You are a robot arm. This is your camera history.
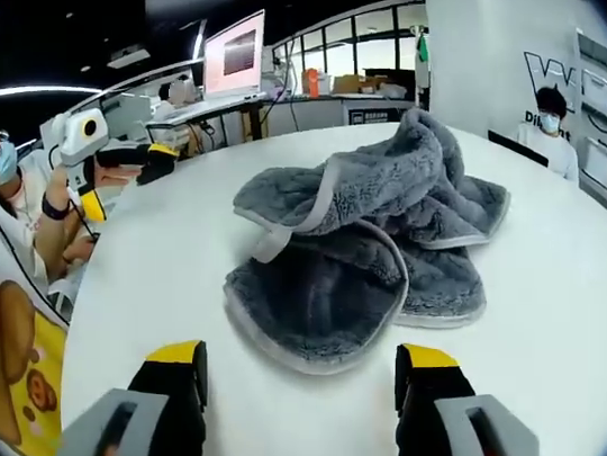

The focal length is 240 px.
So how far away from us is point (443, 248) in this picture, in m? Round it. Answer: 0.19
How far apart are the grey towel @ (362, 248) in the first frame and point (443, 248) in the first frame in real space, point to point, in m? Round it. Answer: 0.09
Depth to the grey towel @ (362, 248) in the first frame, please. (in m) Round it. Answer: 0.17
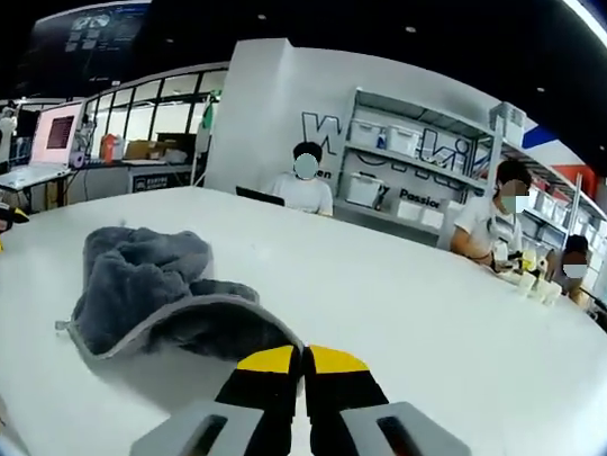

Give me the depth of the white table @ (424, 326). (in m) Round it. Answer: 0.37
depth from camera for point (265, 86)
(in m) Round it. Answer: 2.55
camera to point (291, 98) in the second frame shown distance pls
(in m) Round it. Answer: 2.57
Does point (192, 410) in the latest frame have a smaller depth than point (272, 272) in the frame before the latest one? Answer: Yes.
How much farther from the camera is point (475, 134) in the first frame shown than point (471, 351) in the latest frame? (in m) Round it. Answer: 1.52
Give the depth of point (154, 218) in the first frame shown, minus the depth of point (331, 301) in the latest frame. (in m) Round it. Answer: -0.10
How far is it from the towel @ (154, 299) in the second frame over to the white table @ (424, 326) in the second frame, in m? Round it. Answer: 0.43
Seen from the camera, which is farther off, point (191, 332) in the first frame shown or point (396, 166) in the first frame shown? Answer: point (191, 332) in the first frame shown
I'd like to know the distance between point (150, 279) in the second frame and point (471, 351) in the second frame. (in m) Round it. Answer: 0.51
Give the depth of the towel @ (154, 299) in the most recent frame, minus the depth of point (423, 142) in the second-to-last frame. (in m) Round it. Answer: 0.06
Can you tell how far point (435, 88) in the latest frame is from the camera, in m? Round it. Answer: 2.22
